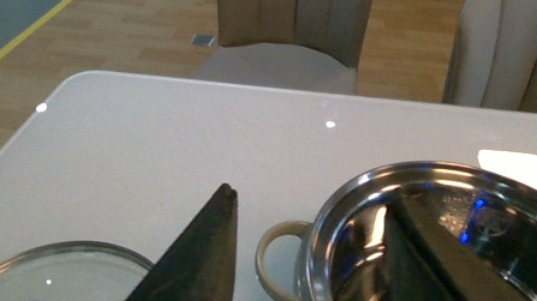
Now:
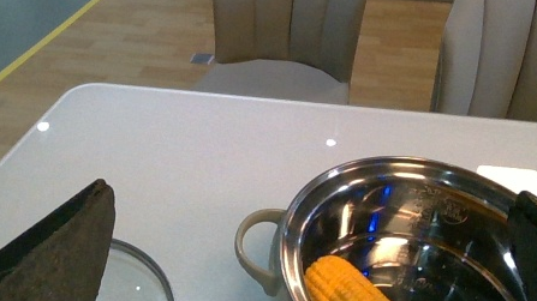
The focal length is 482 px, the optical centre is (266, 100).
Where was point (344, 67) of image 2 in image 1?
[351, 52]
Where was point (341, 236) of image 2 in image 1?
[368, 246]
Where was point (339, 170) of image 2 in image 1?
[370, 176]
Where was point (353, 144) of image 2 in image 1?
[368, 138]
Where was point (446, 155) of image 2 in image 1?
[469, 152]
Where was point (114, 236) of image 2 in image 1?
[118, 240]
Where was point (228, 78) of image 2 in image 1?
[232, 62]
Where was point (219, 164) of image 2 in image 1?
[228, 160]
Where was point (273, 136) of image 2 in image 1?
[284, 128]
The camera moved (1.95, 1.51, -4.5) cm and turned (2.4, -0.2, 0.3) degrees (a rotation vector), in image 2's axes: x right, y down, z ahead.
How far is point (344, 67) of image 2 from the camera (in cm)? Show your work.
In image 1: (351, 52)
Lens distortion: small
Without the rotation = (351, 52) rotated by (-2.4, 0.2, -0.3) degrees = (352, 72)
Parallax in x = 352 − 344 = 8 px, too small to triangulate
Estimated depth ≈ 146.2 cm
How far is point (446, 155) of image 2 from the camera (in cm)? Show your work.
In image 1: (469, 152)
Lens distortion: small
Without the rotation = (469, 152) rotated by (-2.4, 0.2, -0.3) degrees = (472, 172)
Parallax in x = 472 − 446 = 26 px
Pixels from centre = 472 − 266 = 206 px
Depth = (focal length × move right − pixels from centre × move ahead) ÷ parallax = (482 × 1.95 − 206 × (-4.5)) ÷ 26 = (939.9 − (-927)) ÷ 26 = 1866.9 ÷ 26 = 71.8 cm
